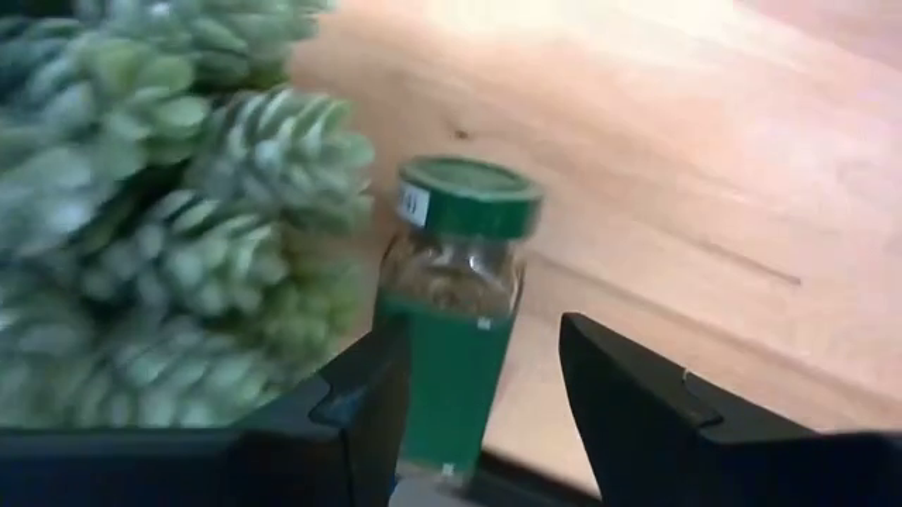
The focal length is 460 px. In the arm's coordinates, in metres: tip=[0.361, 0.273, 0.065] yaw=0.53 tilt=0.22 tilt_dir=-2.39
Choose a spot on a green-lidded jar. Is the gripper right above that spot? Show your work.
Green-lidded jar: at (468, 203)
Where the gripper would land: (502, 289)
Error right in the picture: about -0.010 m
Error up in the picture: about 0.025 m
Picture right, in the arm's axes = (cos(yaw), sin(yaw)) = (cos(0.53), sin(0.53)) = (0.863, 0.506)
Picture up, in the arm's axes = (-sin(yaw), cos(yaw)) = (-0.506, 0.863)
Move = error right * picture right + error up * picture up = -0.010 * (0.863, 0.506) + 0.025 * (-0.506, 0.863) = (-0.021, 0.017) m
Target = tip + move = (0.361, 0.273) + (-0.021, 0.017) = (0.340, 0.290) m
Distance to move = sqrt((-0.021)^2 + 0.017^2) = 0.027 m
Lined up (within 0.02 m)? 0.027 >= 0.02, so no
